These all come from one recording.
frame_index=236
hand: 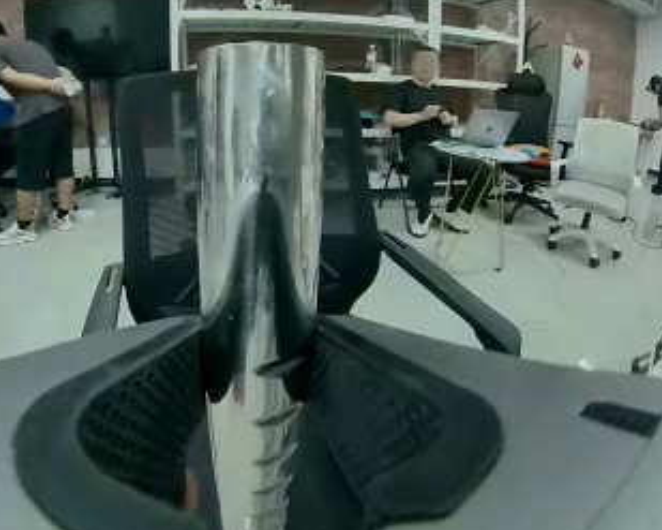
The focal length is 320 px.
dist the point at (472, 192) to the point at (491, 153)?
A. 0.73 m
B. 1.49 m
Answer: A
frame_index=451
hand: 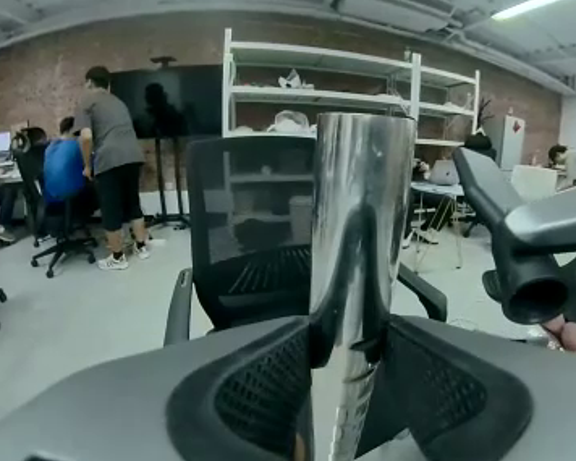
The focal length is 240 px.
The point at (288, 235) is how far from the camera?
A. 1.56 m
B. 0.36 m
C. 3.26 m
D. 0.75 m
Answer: D
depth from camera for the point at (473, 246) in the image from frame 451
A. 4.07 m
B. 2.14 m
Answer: B
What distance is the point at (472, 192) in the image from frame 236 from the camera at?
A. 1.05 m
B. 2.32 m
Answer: B
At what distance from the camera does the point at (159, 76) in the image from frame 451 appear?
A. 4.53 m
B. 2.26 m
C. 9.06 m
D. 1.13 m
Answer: B
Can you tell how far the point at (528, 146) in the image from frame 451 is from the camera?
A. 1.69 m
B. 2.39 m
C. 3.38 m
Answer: C
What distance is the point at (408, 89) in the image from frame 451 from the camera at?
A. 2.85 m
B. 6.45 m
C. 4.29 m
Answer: A
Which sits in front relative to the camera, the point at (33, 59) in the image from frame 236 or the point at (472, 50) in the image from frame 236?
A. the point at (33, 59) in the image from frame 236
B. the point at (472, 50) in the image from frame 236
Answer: A
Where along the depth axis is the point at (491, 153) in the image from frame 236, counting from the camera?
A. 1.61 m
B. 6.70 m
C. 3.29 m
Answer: A
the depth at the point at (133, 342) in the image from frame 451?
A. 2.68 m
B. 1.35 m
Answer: B
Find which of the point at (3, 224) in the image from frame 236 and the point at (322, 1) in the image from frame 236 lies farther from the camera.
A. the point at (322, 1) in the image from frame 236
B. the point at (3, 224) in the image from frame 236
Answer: A
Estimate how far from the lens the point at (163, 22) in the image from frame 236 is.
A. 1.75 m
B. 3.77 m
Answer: A
